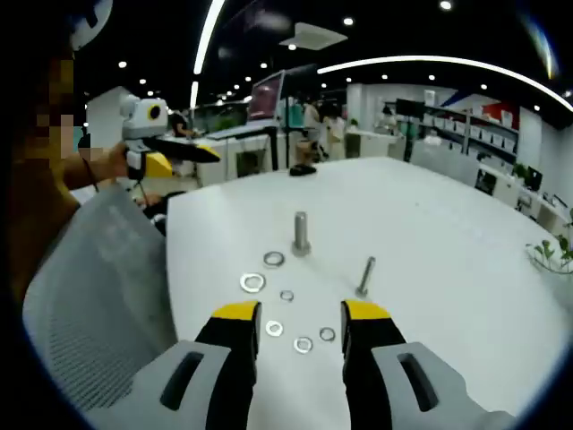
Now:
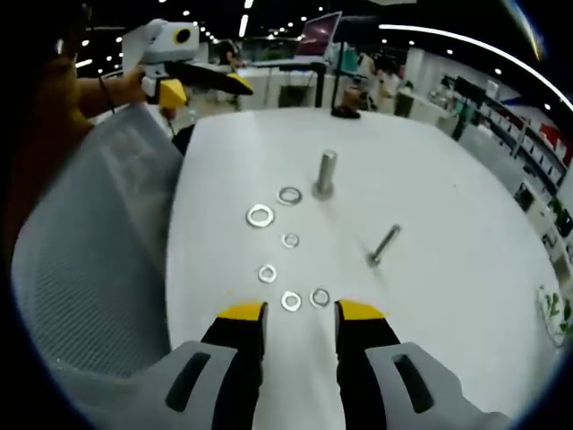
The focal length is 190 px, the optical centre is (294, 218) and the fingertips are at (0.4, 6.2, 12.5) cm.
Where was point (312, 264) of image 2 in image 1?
[310, 311]
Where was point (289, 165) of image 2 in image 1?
[265, 231]
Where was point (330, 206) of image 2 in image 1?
[312, 259]
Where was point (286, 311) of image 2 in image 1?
[300, 354]
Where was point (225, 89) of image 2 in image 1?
[196, 159]
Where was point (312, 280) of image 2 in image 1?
[315, 323]
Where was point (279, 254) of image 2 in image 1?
[279, 310]
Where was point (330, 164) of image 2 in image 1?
[303, 223]
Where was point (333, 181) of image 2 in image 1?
[308, 238]
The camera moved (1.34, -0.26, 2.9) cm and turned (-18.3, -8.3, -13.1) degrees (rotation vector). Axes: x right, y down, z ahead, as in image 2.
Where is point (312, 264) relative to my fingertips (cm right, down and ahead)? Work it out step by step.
Same point in image 1: (310, 311)
Lens distortion: too large to triangulate
Depth ≈ 19.2 cm
Right of the camera ≈ 1.9 cm
Down from the camera ≈ 4.8 cm
From the fingertips = (right, down, depth) − fingertips = (1.9, 4.8, 19.2) − (0.4, 6.2, 12.5) = (1.5, -1.4, 6.7) cm
Between the fingers? no
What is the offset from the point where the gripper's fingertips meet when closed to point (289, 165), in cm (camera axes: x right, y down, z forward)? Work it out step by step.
Same point in image 1: (265, 231)
Lens distortion: small
Corrected for the turn = (265, 231) rotated by (18.3, 8.3, 13.1) degrees = (297, 166)
Shift in x = 297 − 289 = 8 px, too small to triangulate
Depth ≈ 31.3 cm
Right of the camera ≈ -0.8 cm
Down from the camera ≈ -9.0 cm
From the fingertips = (right, down, depth) − fingertips = (-0.8, -9.0, 31.3) − (0.4, 6.2, 12.5) = (-1.2, -15.2, 18.8) cm
Between the fingers? no
